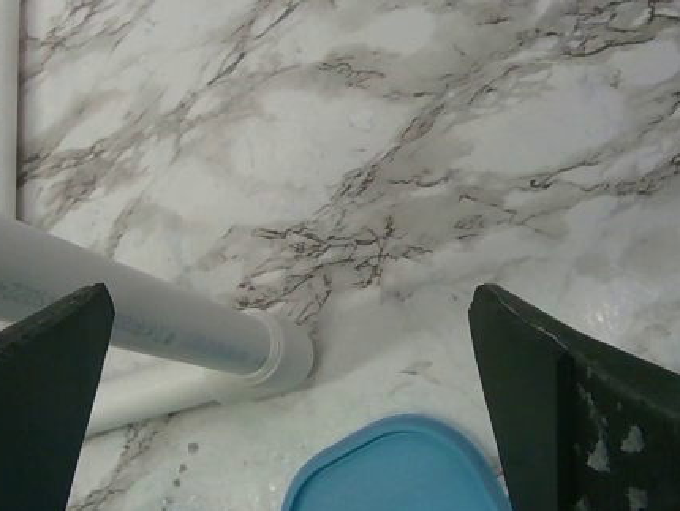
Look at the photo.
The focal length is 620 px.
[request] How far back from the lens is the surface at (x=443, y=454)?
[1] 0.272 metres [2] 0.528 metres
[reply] 1
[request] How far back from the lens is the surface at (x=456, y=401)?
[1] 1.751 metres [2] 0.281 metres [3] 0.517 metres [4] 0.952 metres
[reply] 2
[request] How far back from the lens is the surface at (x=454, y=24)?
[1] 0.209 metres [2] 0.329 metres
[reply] 2
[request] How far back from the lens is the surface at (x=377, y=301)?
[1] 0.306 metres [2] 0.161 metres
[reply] 1
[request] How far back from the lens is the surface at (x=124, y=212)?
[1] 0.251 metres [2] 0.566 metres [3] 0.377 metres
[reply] 3
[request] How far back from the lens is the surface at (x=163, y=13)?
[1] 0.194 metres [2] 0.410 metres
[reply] 2
